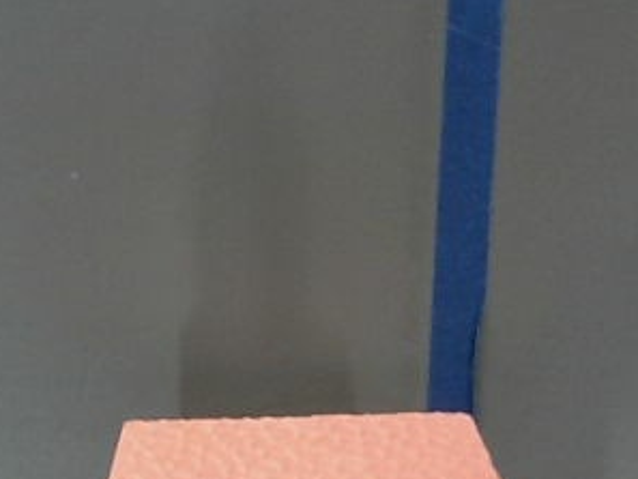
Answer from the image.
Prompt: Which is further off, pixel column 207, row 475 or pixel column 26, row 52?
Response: Of pixel column 207, row 475 and pixel column 26, row 52, the camera is farther from pixel column 26, row 52.

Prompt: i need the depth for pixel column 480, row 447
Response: From the viewpoint of this photo, pixel column 480, row 447 is 150 millimeters away.

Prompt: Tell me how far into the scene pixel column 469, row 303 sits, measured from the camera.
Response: Pixel column 469, row 303 is at a depth of 190 millimeters.

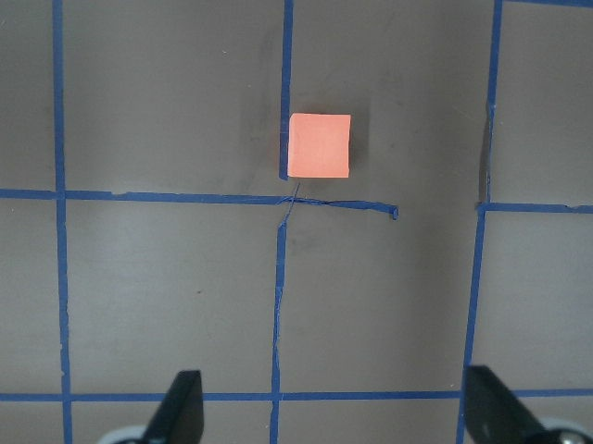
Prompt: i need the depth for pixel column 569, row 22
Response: From the viewpoint of this photo, pixel column 569, row 22 is 487 millimeters away.

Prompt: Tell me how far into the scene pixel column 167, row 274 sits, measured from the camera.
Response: Pixel column 167, row 274 is at a depth of 492 millimeters.

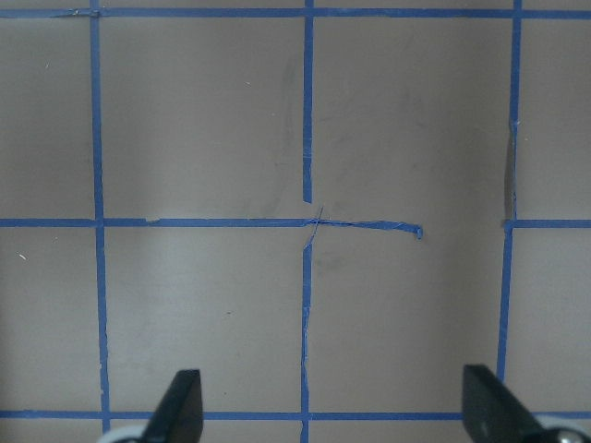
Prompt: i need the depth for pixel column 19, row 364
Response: From the viewpoint of this photo, pixel column 19, row 364 is 520 millimeters away.

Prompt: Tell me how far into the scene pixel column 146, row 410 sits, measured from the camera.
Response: Pixel column 146, row 410 is at a depth of 525 millimeters.

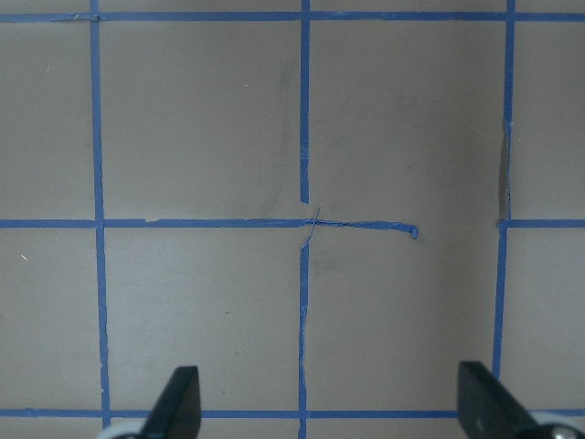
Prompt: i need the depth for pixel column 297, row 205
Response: From the viewpoint of this photo, pixel column 297, row 205 is 502 millimeters away.

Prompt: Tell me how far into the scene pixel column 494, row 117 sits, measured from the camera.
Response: Pixel column 494, row 117 is at a depth of 492 millimeters.

